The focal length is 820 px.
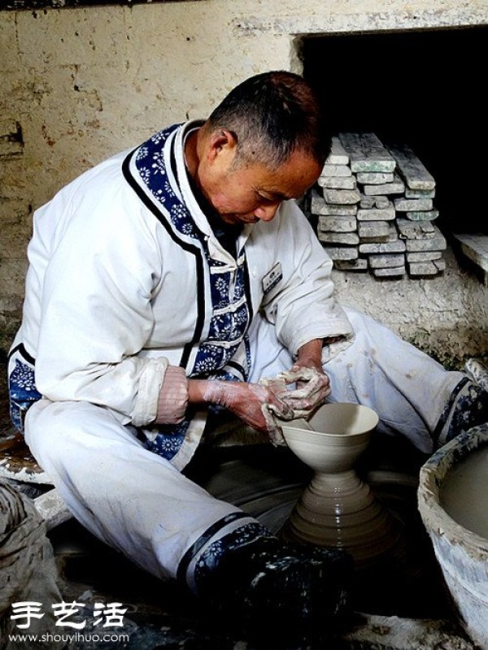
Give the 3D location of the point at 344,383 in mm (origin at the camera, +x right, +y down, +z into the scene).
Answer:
(383, 225, 3143)

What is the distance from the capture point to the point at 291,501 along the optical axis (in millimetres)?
3145

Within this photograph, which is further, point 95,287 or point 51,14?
point 51,14

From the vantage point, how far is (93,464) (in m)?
2.47

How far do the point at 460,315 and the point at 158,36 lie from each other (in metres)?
1.99

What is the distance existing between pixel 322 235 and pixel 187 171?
125 cm

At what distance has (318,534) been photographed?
2.74 metres

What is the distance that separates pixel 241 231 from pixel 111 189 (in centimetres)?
49

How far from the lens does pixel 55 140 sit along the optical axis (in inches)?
151

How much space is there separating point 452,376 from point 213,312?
0.89 m

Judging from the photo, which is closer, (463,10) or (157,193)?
(157,193)

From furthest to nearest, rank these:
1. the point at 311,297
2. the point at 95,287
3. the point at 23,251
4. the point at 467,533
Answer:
1. the point at 23,251
2. the point at 311,297
3. the point at 95,287
4. the point at 467,533

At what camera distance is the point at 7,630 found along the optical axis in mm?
2018

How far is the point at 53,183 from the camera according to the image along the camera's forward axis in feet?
12.9

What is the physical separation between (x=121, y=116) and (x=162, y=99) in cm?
21

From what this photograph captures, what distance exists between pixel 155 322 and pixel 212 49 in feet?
4.58

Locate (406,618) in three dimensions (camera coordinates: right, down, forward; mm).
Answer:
(424, 769, 2154)

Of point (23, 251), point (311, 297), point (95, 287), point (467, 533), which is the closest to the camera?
point (467, 533)

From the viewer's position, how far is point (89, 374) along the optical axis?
266 centimetres

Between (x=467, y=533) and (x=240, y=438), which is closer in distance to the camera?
(x=467, y=533)

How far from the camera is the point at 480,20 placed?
3.42m

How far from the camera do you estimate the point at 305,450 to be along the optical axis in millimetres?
2709

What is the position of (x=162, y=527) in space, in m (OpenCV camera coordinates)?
(-0.23, 0.56, 2.29)
